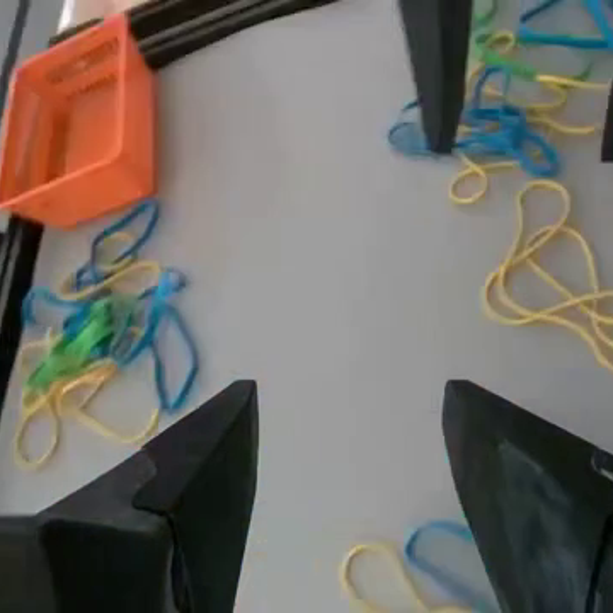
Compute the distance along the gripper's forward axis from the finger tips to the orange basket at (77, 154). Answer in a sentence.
The gripper's remaining advance to be level with the orange basket at (77, 154) is 37.9 cm.
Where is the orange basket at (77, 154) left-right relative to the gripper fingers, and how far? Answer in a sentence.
In the left-right direction, the orange basket at (77, 154) is displaced from the claw by 19.7 cm left.
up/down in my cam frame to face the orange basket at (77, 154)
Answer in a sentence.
For the fingers to point right at the orange basket at (77, 154), the wrist-cam view says move up.
